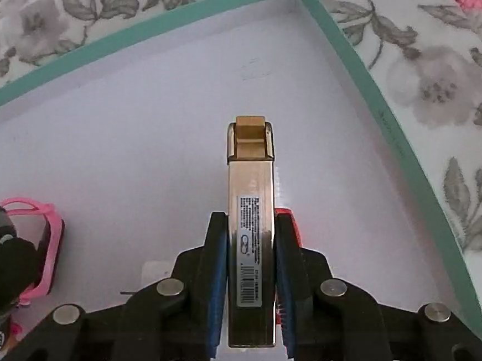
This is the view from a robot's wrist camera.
Input: Depth-wise, which is further back, the white tray near (113, 134) or the gold rectangular lighter near (251, 148)?
Output: The farther one is the white tray.
Input: Roughly how far is the white tray near (113, 134) from the gold rectangular lighter near (251, 148) in the actual scene?
Output: Roughly 10.7 centimetres.
Input: will need to grip the gold rectangular lighter near (251, 148), how wide is it
Output: Best guess: 1.4 centimetres.
